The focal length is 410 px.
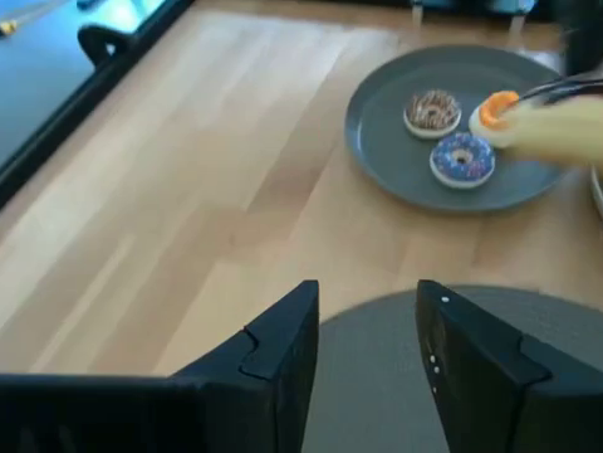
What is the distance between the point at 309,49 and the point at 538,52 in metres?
0.247

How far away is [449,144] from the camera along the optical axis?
13.16 inches

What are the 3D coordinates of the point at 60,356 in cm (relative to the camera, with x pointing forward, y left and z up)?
(31.1, 18.0, -9.8)

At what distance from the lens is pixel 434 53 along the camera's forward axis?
408 mm

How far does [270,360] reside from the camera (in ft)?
0.213

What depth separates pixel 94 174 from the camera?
415mm

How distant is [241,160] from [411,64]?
0.647 feet

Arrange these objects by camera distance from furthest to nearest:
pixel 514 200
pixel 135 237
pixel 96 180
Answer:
1. pixel 96 180
2. pixel 135 237
3. pixel 514 200

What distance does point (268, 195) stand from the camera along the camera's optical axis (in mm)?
363

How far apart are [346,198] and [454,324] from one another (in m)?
0.273

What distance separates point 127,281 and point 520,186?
12.93 inches

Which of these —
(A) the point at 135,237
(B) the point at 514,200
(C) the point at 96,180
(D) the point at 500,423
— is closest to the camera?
(D) the point at 500,423

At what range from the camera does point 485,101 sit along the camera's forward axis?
1.131 feet

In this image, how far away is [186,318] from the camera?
310 millimetres

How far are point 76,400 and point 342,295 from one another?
0.885 ft

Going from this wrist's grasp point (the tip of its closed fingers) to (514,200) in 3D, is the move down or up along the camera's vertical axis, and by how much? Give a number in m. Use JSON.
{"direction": "up", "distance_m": 0.039}

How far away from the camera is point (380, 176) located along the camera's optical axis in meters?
0.344

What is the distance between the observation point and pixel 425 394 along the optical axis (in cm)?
25.1

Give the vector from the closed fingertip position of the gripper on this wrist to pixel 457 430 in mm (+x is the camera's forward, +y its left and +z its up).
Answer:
(-31, -15, -20)

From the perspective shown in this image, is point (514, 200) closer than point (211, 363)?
No

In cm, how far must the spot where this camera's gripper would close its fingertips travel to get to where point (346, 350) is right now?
17.9

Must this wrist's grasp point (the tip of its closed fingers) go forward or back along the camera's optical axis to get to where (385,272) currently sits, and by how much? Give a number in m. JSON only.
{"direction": "forward", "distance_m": 0.194}

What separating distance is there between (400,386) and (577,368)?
0.213 metres

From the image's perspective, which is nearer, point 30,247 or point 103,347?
point 103,347

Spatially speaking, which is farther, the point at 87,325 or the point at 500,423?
the point at 87,325

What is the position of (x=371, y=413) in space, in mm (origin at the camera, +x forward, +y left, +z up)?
(251, -44, -117)

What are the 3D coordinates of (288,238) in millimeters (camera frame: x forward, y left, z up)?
(334, 10, -10)
